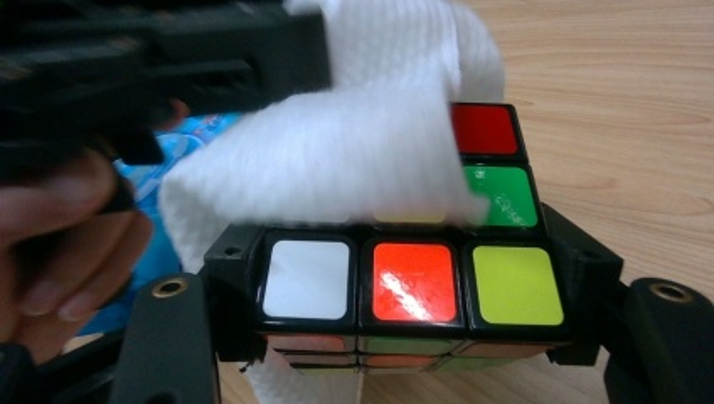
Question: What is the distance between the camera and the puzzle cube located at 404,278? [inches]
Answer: about 2.9 inches

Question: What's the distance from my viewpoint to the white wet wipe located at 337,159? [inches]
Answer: about 3.5 inches

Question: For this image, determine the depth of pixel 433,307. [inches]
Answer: about 2.7 inches

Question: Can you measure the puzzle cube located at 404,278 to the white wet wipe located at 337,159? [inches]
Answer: about 1.3 inches

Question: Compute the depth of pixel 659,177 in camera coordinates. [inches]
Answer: about 7.6 inches

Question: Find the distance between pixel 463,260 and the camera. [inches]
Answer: about 2.9 inches

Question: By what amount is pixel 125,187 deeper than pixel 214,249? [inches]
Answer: about 1.5 inches

